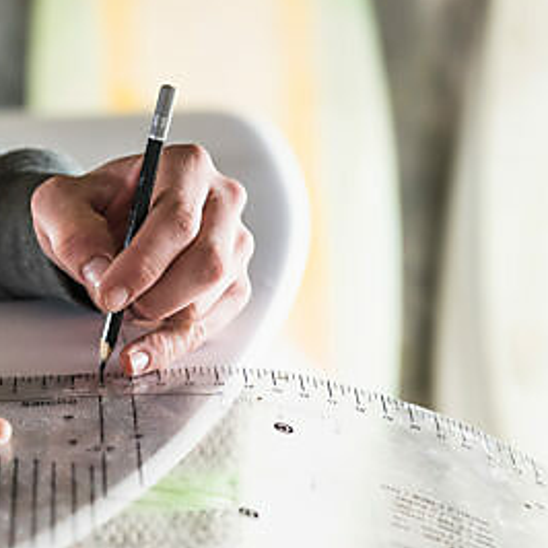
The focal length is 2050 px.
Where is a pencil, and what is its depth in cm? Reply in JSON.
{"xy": [139, 207], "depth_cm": 98.9}
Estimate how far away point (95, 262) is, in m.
0.99
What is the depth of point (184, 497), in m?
0.83
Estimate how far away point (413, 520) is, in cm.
83.4
